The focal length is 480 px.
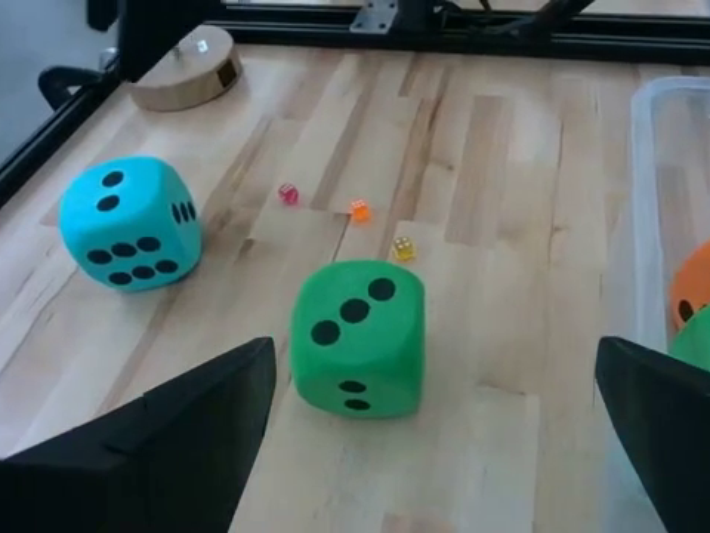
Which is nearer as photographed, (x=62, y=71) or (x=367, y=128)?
(x=367, y=128)

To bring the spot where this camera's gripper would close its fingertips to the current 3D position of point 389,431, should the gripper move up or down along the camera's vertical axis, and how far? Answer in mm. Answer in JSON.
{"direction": "down", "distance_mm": 90}

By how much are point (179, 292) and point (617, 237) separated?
1.217ft

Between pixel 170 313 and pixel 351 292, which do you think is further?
pixel 170 313

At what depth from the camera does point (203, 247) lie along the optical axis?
443mm

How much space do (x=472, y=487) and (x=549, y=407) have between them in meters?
0.074

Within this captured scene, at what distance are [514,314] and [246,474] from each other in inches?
11.70

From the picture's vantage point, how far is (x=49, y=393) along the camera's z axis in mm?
375

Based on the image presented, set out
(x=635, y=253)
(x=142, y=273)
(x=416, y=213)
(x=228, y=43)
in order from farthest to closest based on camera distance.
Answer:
(x=228, y=43)
(x=416, y=213)
(x=142, y=273)
(x=635, y=253)

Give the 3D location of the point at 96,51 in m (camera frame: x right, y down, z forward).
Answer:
(-1.362, -1.141, 2.656)

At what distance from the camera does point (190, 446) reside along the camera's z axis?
0.239ft

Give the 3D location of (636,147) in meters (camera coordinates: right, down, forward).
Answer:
(0.153, -0.065, 0.247)

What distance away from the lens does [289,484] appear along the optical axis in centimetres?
30.6

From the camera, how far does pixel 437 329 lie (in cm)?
35.7

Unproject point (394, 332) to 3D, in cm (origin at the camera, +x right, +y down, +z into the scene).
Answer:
(2.3, 3.8, 27.2)

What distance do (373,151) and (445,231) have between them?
0.431 ft

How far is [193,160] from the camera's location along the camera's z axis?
1.712 ft

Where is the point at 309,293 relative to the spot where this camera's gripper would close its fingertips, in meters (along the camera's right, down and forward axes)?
(-0.047, -0.003, 0.190)

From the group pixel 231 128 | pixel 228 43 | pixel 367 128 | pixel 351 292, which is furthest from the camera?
pixel 228 43

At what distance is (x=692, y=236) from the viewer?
1.207 feet

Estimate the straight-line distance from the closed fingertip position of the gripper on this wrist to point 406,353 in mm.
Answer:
163

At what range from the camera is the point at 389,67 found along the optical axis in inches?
22.90

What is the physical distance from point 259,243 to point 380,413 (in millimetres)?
198

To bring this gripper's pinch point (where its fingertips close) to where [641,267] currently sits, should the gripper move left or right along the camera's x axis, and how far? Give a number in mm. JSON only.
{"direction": "right", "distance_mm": 112}

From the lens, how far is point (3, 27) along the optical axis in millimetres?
2966

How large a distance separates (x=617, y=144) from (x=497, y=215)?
15.4 cm
